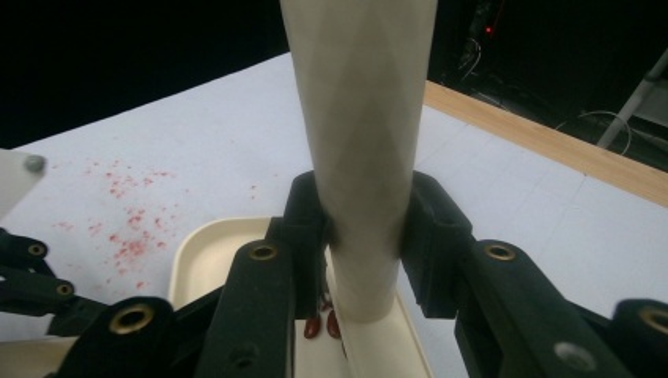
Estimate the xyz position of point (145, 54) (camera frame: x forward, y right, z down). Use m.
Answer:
(0.890, -0.491, -0.352)

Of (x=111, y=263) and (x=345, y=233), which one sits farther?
(x=111, y=263)

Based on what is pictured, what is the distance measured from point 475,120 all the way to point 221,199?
30.7 cm

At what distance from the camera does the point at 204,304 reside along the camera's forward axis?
6.9cm

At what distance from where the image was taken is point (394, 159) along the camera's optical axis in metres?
0.071

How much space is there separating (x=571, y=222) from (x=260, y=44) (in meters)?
1.182

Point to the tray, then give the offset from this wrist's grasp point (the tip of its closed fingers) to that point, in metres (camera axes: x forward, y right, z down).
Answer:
(207, 251), offset (0.119, -0.094, 0.036)

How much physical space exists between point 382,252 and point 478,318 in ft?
0.099

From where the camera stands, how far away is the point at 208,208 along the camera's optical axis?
0.267 meters

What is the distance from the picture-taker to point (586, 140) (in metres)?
1.415

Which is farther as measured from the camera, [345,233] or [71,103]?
[71,103]

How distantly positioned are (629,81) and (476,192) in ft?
4.532

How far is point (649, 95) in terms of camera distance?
1.178m

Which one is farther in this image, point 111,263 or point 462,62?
point 462,62

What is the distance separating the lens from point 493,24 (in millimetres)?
1630

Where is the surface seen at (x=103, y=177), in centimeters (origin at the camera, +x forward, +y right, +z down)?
(28.9, -19.5, -1.0)

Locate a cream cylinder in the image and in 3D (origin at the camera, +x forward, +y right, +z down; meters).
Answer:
[358, 142], at (0.067, 0.005, -0.009)

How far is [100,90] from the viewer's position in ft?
2.720

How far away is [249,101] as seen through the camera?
1.271ft
